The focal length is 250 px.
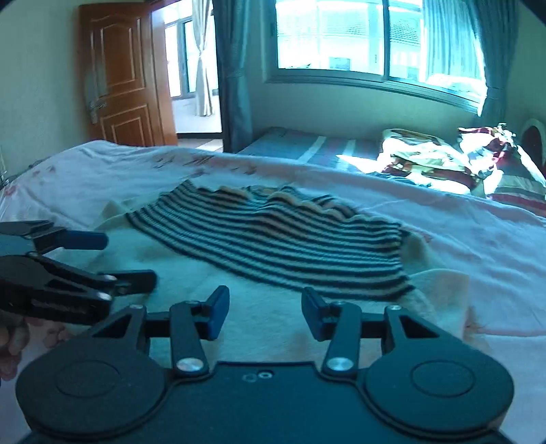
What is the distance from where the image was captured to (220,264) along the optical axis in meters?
0.220

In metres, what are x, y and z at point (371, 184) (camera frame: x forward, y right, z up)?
(0.365, 0.160, 0.075)

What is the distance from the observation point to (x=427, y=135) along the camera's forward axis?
1333 mm

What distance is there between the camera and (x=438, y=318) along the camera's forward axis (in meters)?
0.168

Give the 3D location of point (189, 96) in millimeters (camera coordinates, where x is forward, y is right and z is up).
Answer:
(3542, -1257, 2192)

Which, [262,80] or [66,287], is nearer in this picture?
[66,287]

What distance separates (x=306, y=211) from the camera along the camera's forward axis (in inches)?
11.33

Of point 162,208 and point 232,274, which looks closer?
point 232,274

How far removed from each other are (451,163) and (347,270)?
1.166 meters

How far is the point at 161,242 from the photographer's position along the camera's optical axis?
0.254 m

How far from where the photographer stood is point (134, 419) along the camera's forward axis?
0.037 meters

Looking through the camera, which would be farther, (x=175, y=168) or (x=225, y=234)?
(x=175, y=168)

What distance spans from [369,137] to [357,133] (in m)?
0.086

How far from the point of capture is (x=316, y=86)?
5.135 ft

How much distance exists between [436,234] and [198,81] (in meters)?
4.002

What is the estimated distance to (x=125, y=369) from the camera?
5.1 cm

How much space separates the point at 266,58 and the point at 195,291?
6.473 feet

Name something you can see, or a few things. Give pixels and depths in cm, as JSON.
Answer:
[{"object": "wooden door", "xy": [123, 81], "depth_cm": 168.8}]
